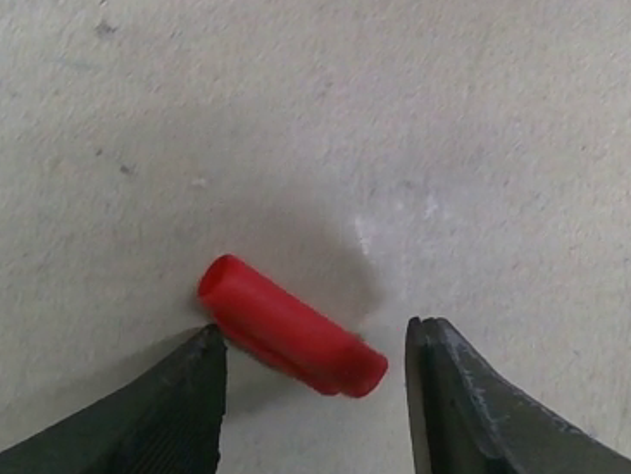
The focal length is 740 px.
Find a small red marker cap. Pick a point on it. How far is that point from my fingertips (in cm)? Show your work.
Where the fingertips would meet: at (326, 331), depth ≈ 14.8 cm
Small red marker cap: at (266, 319), depth ≈ 14.7 cm
Forward = object depth - fingertip depth = 14.7 - 14.8 = -0.1 cm
Right of the fingertips ≈ -1.2 cm
Down from the fingertips ≈ -0.2 cm
Straight-line distance = √(forward² + right² + down²) = √((-0.1)² + (-1.2)² + (-0.2)²) = 1.2 cm
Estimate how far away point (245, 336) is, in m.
0.149
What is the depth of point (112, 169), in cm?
13.5
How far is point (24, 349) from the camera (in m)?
0.137
